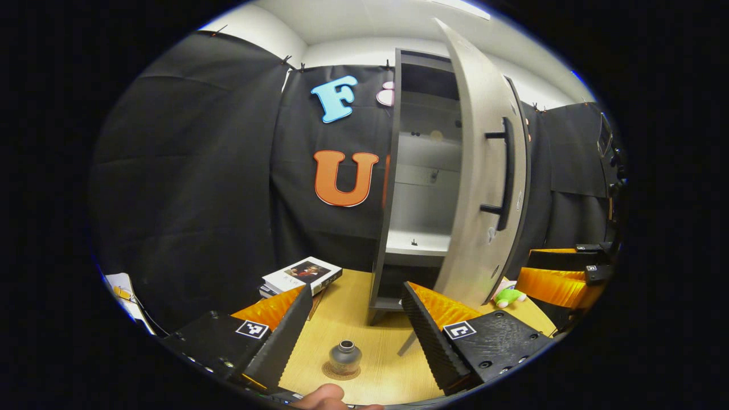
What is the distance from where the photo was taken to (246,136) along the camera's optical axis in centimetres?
64.4

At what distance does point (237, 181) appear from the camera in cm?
65.7

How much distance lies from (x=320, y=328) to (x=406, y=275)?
36.3 cm

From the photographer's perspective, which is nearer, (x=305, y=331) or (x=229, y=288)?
(x=305, y=331)

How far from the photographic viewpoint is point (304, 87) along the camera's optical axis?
789mm

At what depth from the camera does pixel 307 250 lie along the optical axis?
0.914 metres

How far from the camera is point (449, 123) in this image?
57.5cm

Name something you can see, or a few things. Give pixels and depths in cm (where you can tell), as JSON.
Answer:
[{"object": "small green plush toy", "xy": [508, 296]}, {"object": "cabinet", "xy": [419, 188], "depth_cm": 63.0}, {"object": "dark bar handle", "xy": [509, 175]}, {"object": "coaster", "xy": [329, 372]}, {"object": "worktop", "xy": [392, 370]}]

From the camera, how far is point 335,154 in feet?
2.716

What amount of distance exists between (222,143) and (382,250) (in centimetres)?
75.6

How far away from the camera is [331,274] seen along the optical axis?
59.9cm

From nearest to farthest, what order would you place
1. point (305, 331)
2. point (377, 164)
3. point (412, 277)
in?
point (305, 331)
point (412, 277)
point (377, 164)

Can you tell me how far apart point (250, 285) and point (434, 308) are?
38.82 inches

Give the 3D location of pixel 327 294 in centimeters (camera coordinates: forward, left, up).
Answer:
(62.8, 13.8, -38.5)

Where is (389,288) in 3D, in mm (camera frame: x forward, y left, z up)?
(509, -82, -285)

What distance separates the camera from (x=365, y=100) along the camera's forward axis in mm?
790

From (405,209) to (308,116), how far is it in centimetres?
73.0

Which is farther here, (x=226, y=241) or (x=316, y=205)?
(x=316, y=205)
